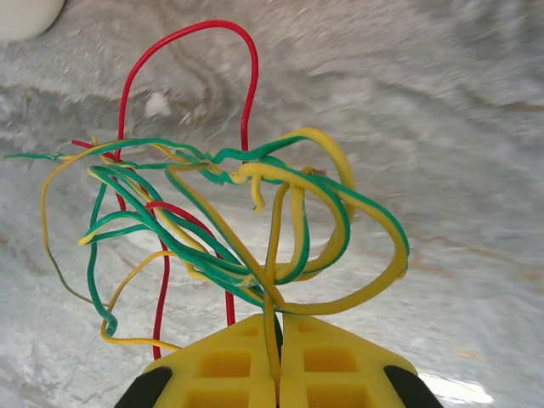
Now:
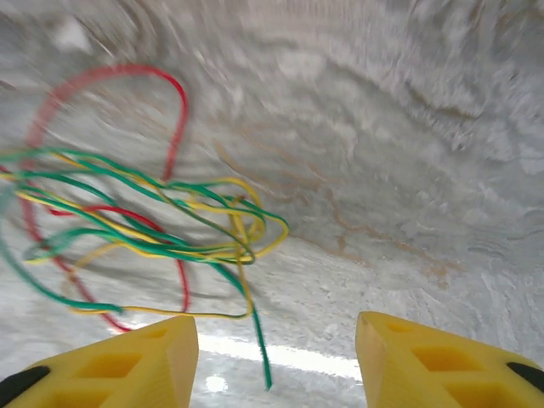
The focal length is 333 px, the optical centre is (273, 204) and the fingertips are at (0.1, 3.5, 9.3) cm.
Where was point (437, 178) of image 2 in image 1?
[512, 178]
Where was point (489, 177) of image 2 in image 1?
out of view
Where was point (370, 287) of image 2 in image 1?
[454, 298]
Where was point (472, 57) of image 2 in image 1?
[531, 47]
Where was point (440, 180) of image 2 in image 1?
[517, 179]
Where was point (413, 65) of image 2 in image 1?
[467, 68]
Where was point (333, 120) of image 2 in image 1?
[390, 136]
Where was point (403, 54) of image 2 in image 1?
[454, 60]
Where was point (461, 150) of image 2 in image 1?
[539, 144]
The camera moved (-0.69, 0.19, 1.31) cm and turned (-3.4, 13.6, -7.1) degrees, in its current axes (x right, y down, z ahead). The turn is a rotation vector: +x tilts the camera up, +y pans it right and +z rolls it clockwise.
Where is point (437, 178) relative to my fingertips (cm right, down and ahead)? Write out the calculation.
Match in image 1: (512, 178)
Lens distortion: small
Corrected for the turn = (512, 178) rotated by (3.4, -13.6, 7.1) degrees = (411, 184)
Shift in x = 411 − 437 = -26 px
Pixels from centre = 411 − 273 = 138 px
Depth = (focal length × move right − pixels from centre × move ahead) / shift = (333 × (-0.69) − 138 × 1.31) / (-26) = (-229.77 − 180.78) / (-26) = -410.55 / (-26) = 15.8 cm
Right of the camera = (x − centre x) × depth / focal length = (437 − 273) × 15.8 / 333 = 7.8 cm
Down from the camera = (y − centre y) × depth / focal length = (178 − 204) × 15.8 / 333 = -1.2 cm
From the fingertips = (right, down, depth) − fingertips = (7.8, -1.2, 15.8) − (0.1, 3.5, 9.3) = (7.7, -4.7, 6.5) cm
If I closed now, would that point be between the fingertips? no
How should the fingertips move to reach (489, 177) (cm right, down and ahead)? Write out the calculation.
Match in image 1: out of view, so can't triangulate
Depth by eye ≈ 16.4 cm
Right of the camera ≈ 10.8 cm
Down from the camera ≈ -1.4 cm
From the fingertips = (right, down, depth) − fingertips = (10.8, -1.4, 16.4) − (0.1, 3.5, 9.3) = (10.7, -4.9, 7.1) cm
If I closed now, would that point be between the fingertips? no
